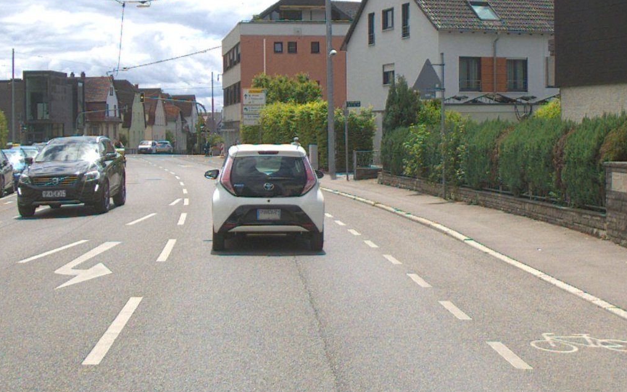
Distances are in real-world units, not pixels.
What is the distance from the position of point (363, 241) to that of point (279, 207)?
2.44 m

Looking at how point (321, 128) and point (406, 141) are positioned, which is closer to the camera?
point (406, 141)

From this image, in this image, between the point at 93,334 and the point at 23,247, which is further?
the point at 23,247

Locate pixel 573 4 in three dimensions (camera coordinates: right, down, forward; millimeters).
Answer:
(6962, -4911, 26470)

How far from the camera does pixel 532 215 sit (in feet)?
62.2

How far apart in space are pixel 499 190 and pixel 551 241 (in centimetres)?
693

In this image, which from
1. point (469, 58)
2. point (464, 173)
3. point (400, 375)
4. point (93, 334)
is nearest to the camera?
point (400, 375)

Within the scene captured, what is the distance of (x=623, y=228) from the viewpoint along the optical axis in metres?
14.5

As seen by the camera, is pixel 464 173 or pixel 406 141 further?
pixel 406 141

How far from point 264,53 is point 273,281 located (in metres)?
69.5

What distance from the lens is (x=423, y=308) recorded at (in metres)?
9.35

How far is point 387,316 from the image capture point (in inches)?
349

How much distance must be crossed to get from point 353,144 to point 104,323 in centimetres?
3663

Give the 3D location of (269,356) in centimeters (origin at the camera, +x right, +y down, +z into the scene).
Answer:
(-32, 109, 722)

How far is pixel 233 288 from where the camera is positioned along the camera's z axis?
10.5m

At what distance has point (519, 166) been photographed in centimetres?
1967

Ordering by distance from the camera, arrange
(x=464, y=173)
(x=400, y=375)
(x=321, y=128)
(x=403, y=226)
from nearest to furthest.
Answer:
(x=400, y=375) < (x=403, y=226) < (x=464, y=173) < (x=321, y=128)

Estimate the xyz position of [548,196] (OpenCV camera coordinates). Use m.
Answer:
(4.28, 0.01, 18.15)

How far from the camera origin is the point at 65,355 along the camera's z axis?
7.31 m

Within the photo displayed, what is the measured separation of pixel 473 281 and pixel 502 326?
2828 mm

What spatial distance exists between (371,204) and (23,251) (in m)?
11.8

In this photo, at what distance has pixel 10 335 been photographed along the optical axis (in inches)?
315

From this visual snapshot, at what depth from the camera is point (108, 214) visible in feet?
71.6
